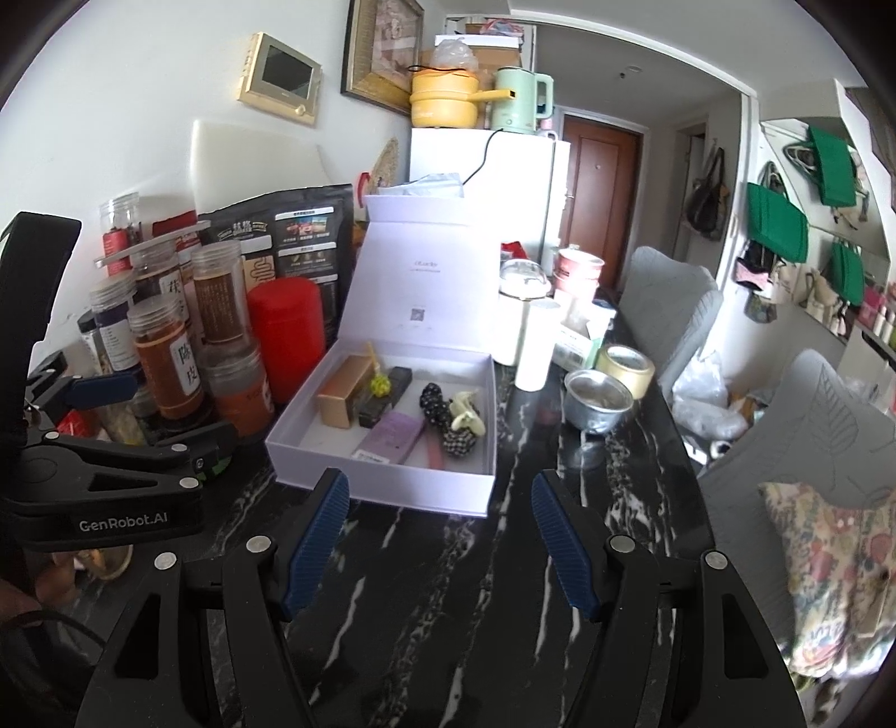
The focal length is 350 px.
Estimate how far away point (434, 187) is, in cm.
61.9
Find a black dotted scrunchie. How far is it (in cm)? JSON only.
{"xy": [443, 409], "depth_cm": 39.2}
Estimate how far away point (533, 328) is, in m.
0.454
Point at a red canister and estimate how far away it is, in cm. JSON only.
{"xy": [286, 336], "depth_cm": 38.2}
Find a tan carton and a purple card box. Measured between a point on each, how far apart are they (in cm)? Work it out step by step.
Tan carton: at (345, 392), depth ≈ 38.9 cm
Purple card box: at (392, 437), depth ≈ 37.5 cm
Difference across the image ≈ 7.6 cm
Depth difference = 38.9 - 37.5 = 1.4 cm
Distance = √(difference across the image² + depth difference²) = √(7.6² + 1.4²) = 7.7 cm
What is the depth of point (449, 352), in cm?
47.3
